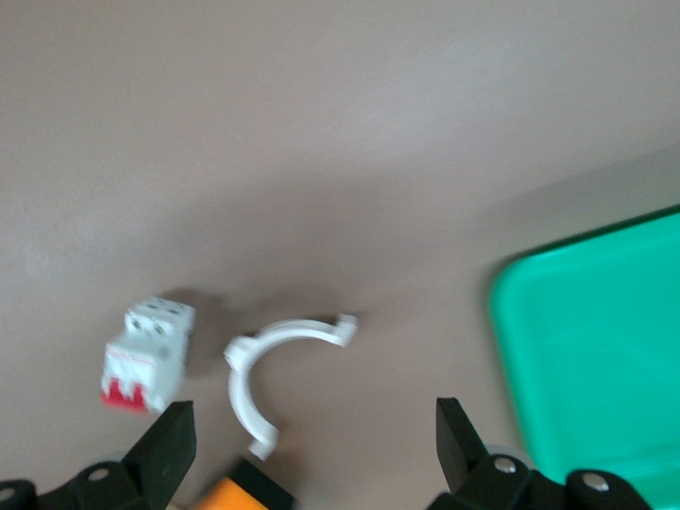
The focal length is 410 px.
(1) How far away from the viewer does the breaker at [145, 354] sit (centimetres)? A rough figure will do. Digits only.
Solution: 31
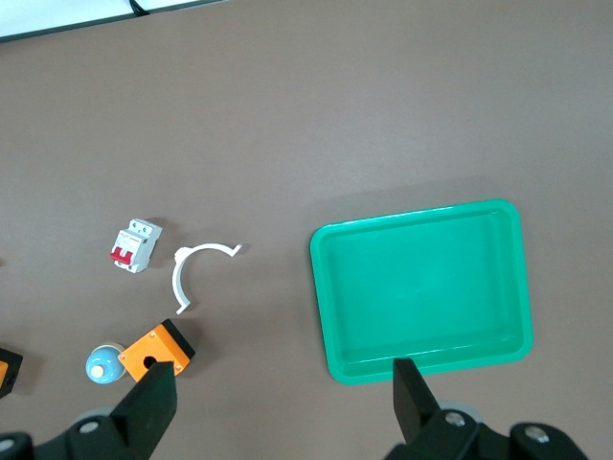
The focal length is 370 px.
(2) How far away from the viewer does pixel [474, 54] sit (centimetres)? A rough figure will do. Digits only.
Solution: 59
